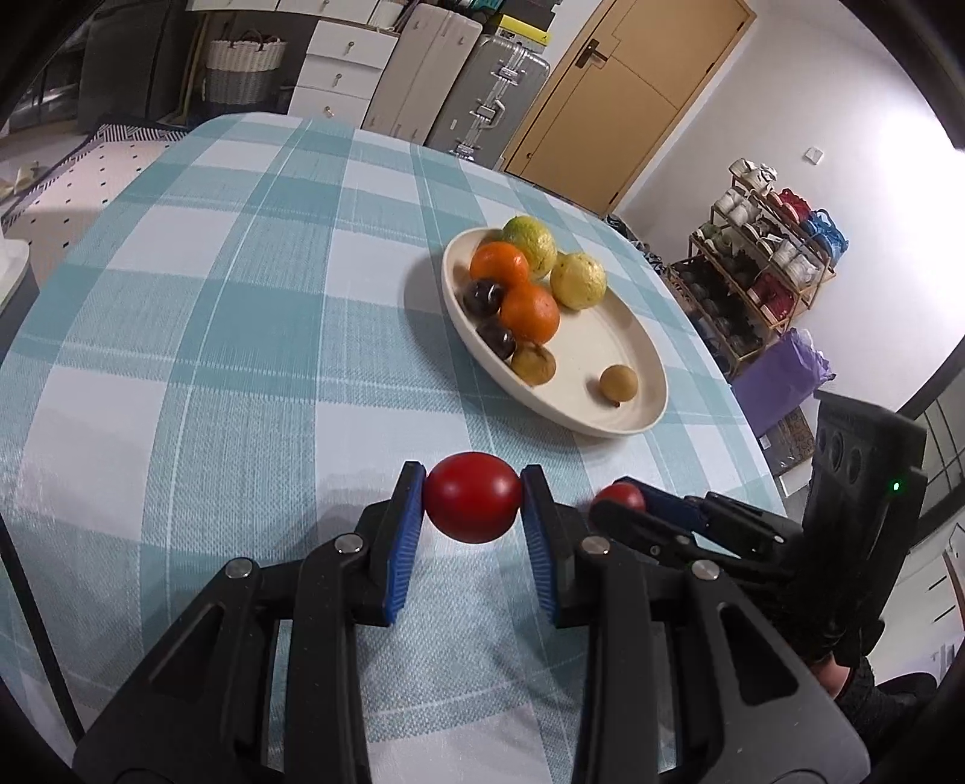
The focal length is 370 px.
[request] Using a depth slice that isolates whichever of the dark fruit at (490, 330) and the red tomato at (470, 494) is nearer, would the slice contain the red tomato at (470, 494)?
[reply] Yes
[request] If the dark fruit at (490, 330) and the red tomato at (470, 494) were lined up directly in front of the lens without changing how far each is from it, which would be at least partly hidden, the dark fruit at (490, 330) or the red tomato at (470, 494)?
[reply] The dark fruit
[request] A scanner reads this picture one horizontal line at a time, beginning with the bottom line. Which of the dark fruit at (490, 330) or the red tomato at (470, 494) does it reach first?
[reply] The red tomato
